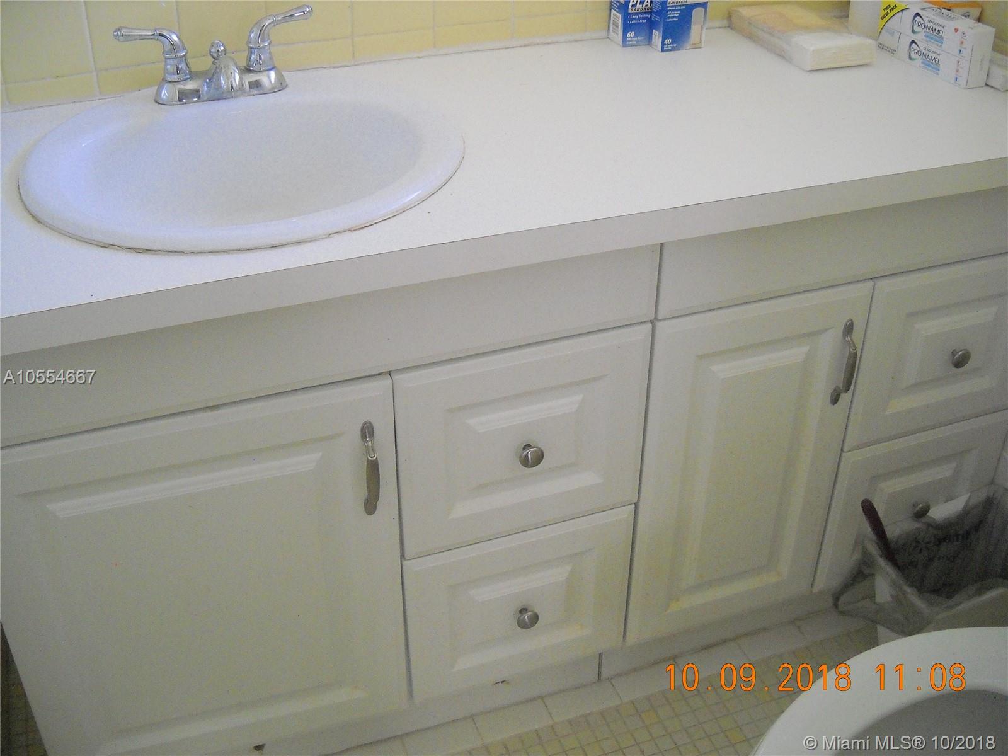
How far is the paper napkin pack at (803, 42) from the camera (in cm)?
154.6
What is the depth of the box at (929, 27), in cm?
144.3
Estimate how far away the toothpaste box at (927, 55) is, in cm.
146.3
